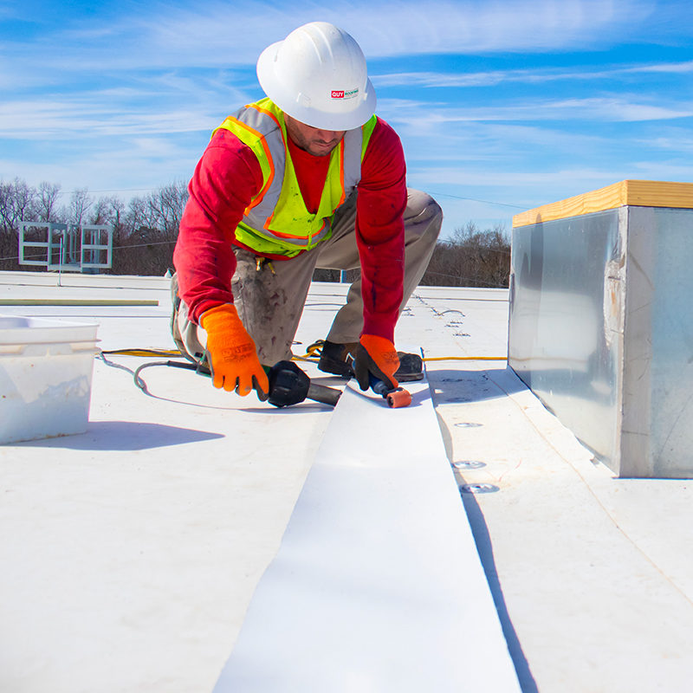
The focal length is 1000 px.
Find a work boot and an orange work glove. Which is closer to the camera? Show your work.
Work boot: pixel (346, 361), depth ≈ 291.4 cm
Orange work glove: pixel (232, 352), depth ≈ 224.4 cm
Compare the depths: 224.4 < 291.4
Answer: orange work glove
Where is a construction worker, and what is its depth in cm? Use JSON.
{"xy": [301, 222], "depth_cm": 261.4}
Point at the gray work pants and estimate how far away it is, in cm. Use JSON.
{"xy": [294, 277], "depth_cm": 286.5}
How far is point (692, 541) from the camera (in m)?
1.716
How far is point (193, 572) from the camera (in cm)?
162.0
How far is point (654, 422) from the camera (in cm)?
190.8
